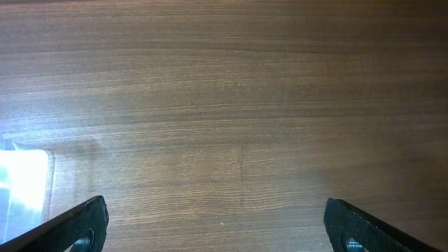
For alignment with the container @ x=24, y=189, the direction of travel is left.
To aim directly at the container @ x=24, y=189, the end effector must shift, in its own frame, down.
